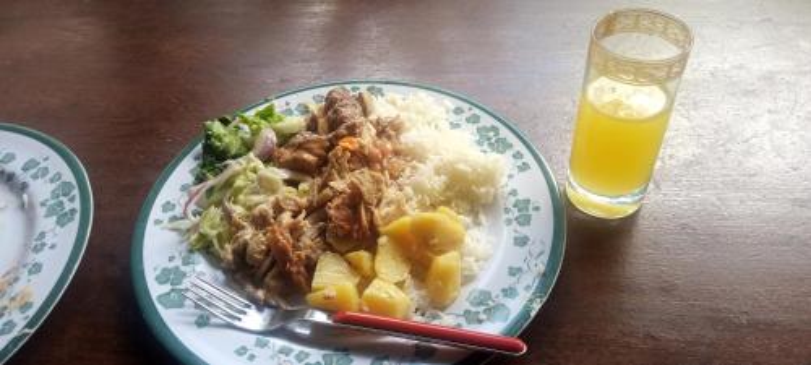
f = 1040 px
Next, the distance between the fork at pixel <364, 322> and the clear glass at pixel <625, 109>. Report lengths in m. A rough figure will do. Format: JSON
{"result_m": 0.19}
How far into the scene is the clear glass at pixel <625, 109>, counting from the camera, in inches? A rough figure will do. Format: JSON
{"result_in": 23}
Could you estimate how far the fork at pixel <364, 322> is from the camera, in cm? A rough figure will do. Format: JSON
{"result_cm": 55}
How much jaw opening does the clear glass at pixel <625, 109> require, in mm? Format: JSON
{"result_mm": 52}
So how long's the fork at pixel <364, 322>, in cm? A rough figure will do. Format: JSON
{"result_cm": 19}
